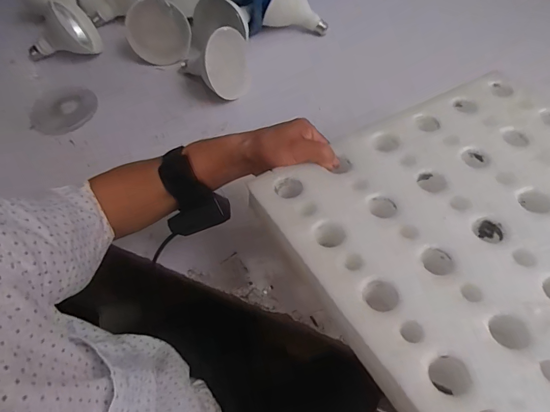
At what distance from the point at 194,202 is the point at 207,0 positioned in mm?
467

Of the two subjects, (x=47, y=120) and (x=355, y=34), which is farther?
(x=355, y=34)

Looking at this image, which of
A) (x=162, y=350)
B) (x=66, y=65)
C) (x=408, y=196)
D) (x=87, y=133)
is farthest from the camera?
(x=66, y=65)

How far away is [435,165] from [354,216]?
11.5 cm

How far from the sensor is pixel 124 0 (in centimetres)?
78.0

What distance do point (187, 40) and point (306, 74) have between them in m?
0.343

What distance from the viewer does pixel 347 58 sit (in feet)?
3.157

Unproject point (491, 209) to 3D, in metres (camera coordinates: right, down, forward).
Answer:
(0.202, 0.003, 0.351)

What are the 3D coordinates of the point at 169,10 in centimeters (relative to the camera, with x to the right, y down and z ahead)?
(-19.3, -35.9, 69.2)

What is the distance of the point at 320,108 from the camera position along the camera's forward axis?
41.02 inches

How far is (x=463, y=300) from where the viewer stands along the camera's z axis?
11.51 inches

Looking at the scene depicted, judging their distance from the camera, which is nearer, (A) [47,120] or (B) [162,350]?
(B) [162,350]

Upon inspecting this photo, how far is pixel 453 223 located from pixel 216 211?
24.4 centimetres

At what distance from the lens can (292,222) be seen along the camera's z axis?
35.2cm

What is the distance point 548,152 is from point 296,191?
0.270 metres

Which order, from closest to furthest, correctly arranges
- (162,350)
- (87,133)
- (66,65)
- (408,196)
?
(408,196) → (162,350) → (87,133) → (66,65)

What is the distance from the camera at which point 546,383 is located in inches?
9.85

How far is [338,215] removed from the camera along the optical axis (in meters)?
0.352

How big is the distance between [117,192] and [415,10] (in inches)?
33.89

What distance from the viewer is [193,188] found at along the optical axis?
0.416 m

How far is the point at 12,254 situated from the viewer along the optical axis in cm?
26.0

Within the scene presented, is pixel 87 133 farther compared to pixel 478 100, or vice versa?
pixel 87 133

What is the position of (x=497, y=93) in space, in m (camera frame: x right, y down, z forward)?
(0.275, -0.139, 0.466)
